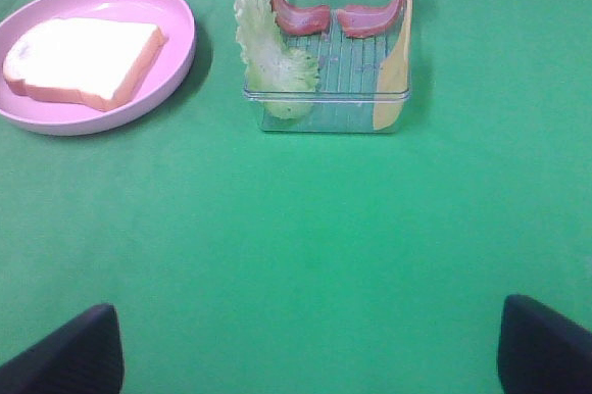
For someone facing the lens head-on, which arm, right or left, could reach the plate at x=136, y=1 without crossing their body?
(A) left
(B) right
(B) right
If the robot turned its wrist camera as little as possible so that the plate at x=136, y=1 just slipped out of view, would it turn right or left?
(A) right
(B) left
(A) right
